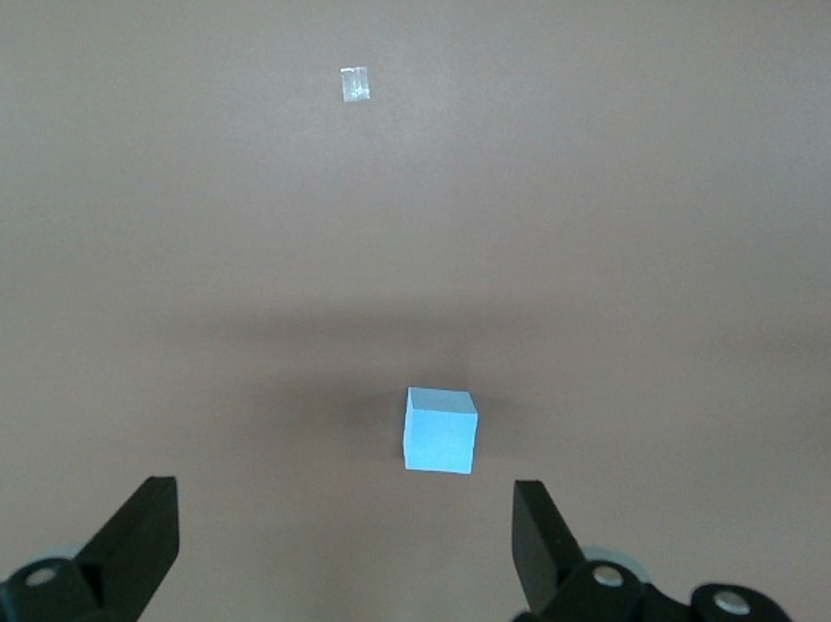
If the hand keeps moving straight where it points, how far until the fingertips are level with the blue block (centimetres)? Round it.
35 cm
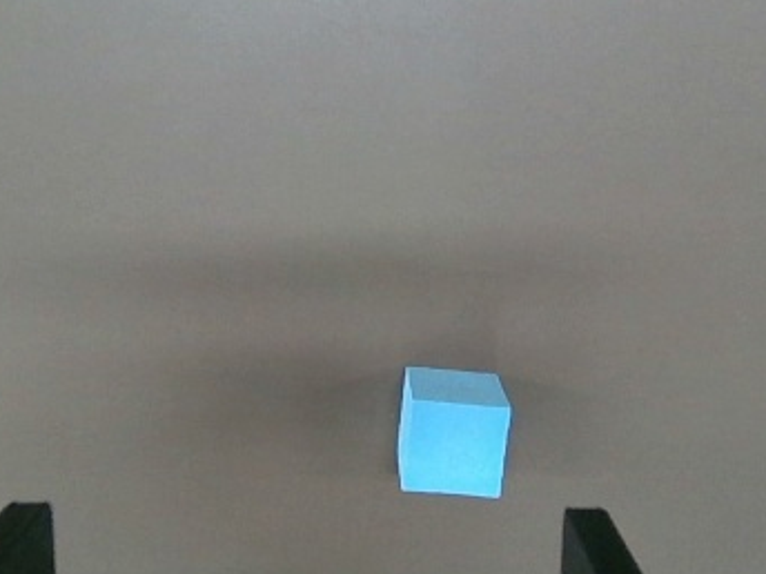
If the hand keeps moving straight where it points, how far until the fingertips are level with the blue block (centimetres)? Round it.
35 cm
